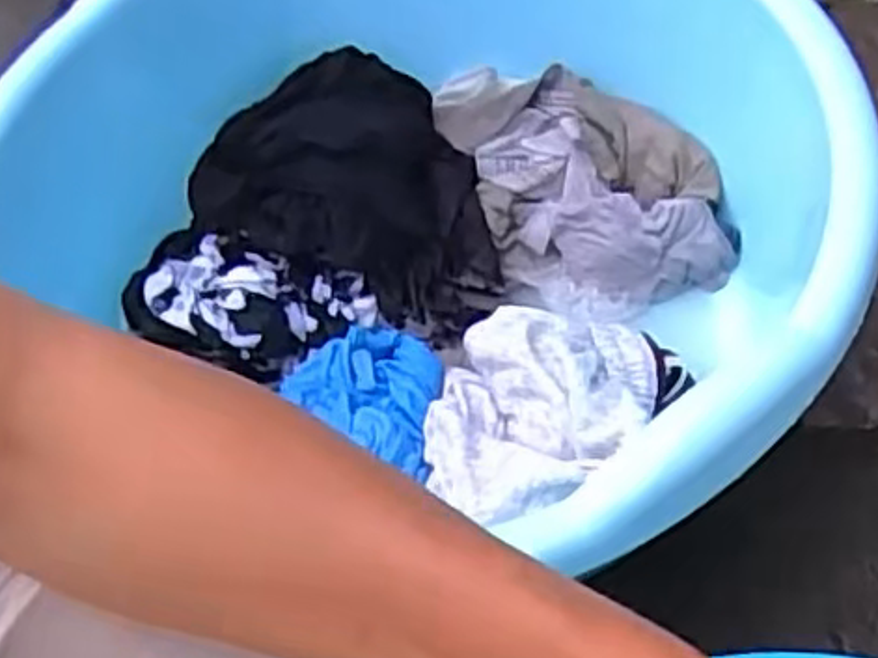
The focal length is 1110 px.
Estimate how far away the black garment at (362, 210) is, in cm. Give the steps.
Edge pixels: (199, 156), (502, 298)
Actual size ≈ 25.5 cm
Apparent size = √((502 - 199)² + (298 - 156)²) = 335 px
Depth = focal length · actual size / apparent size = 1110 · 25.5 / 335 = 84.5 cm
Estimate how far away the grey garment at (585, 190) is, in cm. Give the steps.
Edge pixels: (435, 93), (732, 271)
Actual size ≈ 27.2 cm
Apparent size = √((732 - 435)² + (271 - 93)²) = 346 px
Depth = focal length · actual size / apparent size = 1110 · 27.2 / 346 = 87.3 cm
